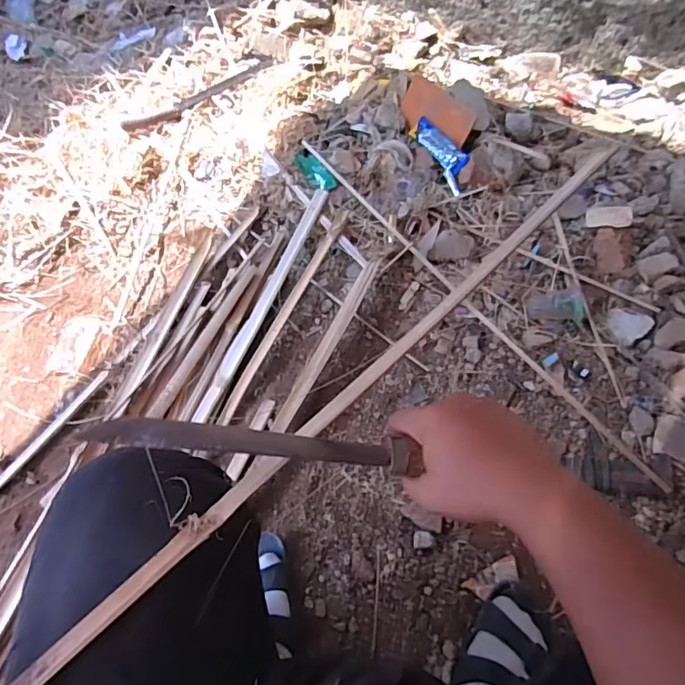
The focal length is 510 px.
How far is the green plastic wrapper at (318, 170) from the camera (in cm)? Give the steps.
Opposite edges: (297, 153), (331, 190)
Physical size: about 10.7 cm
Size in the image = sqrt((331 - 297)^2 + (190 - 153)^2) = 50 px
Depth = focal length * physical size / size in the image = 510 * 10.7 / 50 = 109.1 cm
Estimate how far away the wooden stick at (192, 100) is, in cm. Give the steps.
Opposite edges: (124, 130), (271, 65)
Physical size: about 38.4 cm
Size in the image = sqrt((271 - 124)^2 + (130 - 65)^2) = 161 px
Depth = focal length * physical size / size in the image = 510 * 38.4 / 161 = 121.6 cm
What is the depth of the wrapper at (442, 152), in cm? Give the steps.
Opposite edges: (416, 126), (461, 193)
Physical size: about 16.7 cm
Size in the image = sqrt((461 - 416)^2 + (193 - 126)^2) = 81 px
Depth = focal length * physical size / size in the image = 510 * 16.7 / 81 = 105.1 cm
